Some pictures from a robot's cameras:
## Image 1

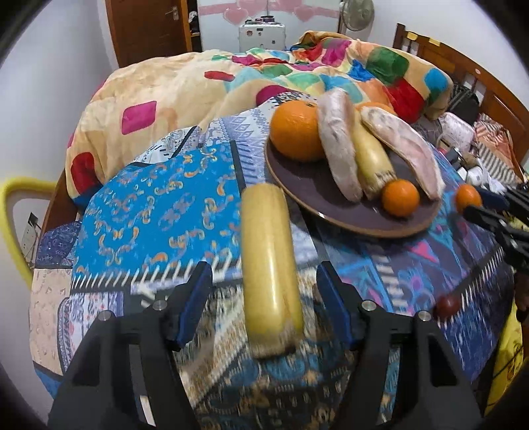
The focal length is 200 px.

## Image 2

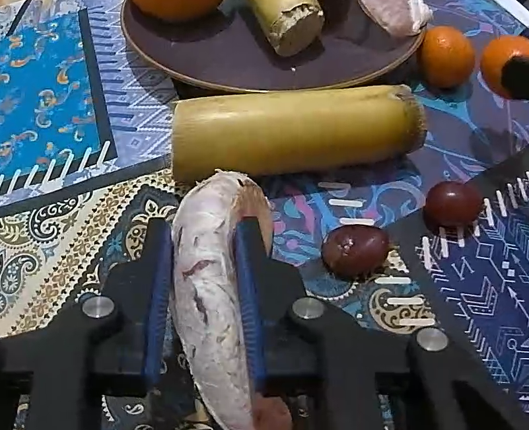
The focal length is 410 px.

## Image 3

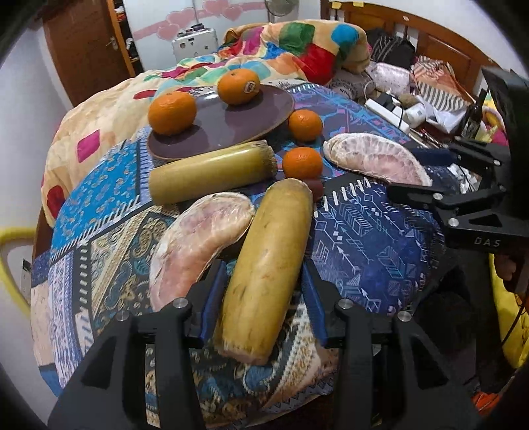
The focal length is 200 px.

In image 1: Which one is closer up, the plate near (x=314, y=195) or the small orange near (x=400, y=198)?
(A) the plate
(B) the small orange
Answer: (B) the small orange
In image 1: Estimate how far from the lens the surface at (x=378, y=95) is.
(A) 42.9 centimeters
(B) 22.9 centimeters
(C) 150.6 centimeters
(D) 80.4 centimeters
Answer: (A) 42.9 centimeters
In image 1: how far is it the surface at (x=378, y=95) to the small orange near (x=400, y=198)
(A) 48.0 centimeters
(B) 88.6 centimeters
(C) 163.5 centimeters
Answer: (A) 48.0 centimeters
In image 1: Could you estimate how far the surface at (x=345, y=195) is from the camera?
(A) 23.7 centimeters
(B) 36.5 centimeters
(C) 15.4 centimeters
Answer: (C) 15.4 centimeters
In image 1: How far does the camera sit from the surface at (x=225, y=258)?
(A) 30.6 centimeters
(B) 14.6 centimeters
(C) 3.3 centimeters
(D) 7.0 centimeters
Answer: (B) 14.6 centimeters
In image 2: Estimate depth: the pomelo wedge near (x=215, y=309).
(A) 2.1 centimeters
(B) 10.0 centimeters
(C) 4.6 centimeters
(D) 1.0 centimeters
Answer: (B) 10.0 centimeters
